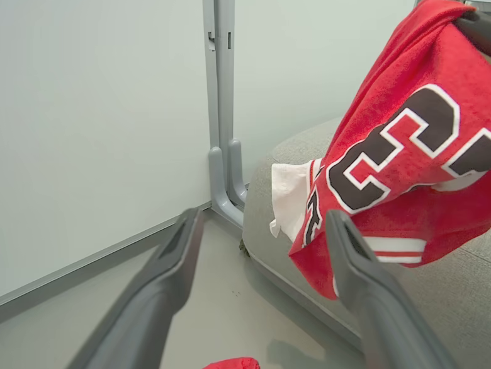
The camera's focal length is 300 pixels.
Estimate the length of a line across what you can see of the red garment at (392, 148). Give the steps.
Physical size ≈ 13.2 cm
Opposite edges: (356, 95), (459, 246)
Apparent size = √((459 − 356)² + (246 − 95)²) = 183 px
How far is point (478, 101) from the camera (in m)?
0.16
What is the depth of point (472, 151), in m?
0.16
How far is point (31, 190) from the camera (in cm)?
55.3
